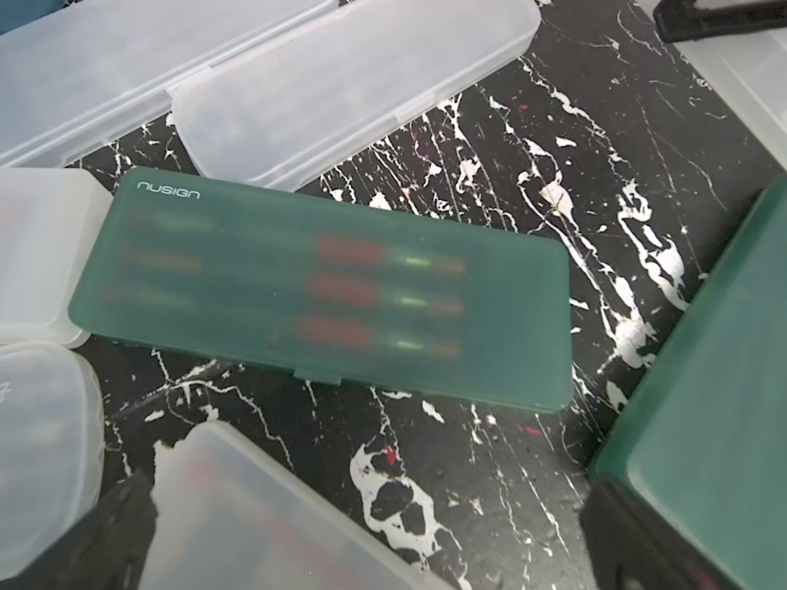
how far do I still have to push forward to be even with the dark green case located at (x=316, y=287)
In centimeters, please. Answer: 10.0 centimeters
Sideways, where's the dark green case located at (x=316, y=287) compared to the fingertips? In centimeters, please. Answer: 2.4 centimeters left
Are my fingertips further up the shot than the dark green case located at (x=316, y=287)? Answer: no
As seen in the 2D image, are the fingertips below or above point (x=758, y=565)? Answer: above
